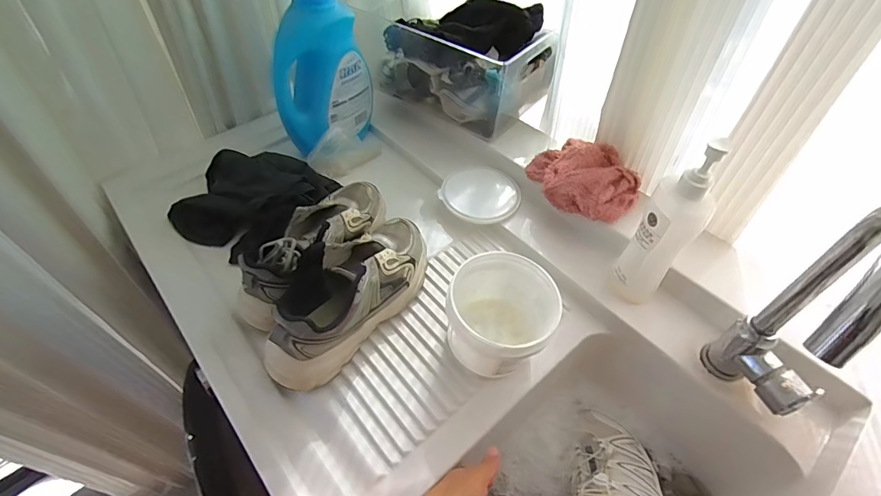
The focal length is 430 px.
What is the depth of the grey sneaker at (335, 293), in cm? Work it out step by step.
Edges: (266, 371), (416, 224)
True span across the view ≈ 25.0 cm
Span in the image = √((416 - 266)² + (371 - 224)²) = 210 px
Depth = focal length · true span / span in the image = 430 · 25.0 / 210 = 51.2 cm
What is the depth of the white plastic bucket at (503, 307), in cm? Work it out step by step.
Edges: (503, 251), (503, 376)
True span across the view ≈ 14.3 cm
Span in the image = 376 - 251 = 125 px
Depth = focal length · true span / span in the image = 430 · 14.3 / 125 = 49.2 cm
